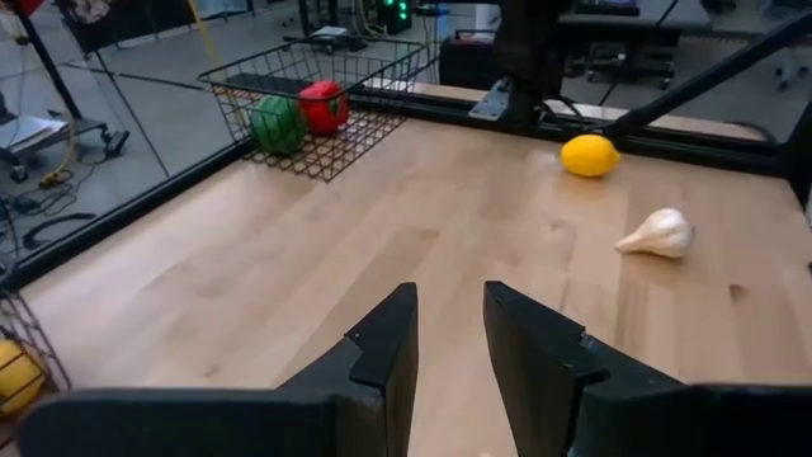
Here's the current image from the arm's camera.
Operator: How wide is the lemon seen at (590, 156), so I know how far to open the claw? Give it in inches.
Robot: 2.8 in
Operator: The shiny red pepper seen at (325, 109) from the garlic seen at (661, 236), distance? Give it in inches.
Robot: 19.2 in
